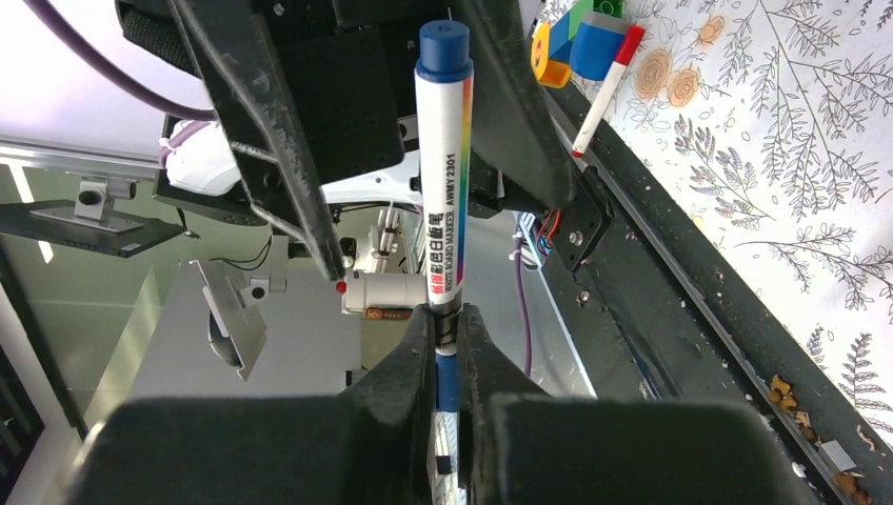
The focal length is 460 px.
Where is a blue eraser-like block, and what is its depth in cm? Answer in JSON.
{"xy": [596, 41], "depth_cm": 38.7}
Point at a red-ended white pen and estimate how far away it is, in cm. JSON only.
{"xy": [634, 36], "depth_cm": 37.9}
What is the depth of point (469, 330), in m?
0.116
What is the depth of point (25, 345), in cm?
289.4
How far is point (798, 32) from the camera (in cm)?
25.5
